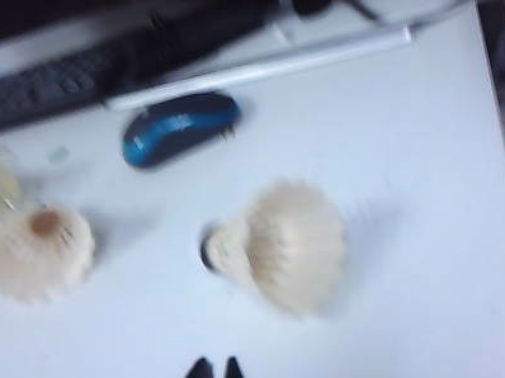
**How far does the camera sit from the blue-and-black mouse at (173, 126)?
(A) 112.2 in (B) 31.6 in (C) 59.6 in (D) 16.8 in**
(D) 16.8 in

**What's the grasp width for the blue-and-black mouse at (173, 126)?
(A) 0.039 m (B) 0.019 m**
(A) 0.039 m

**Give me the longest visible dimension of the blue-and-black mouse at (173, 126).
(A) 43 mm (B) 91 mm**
(B) 91 mm

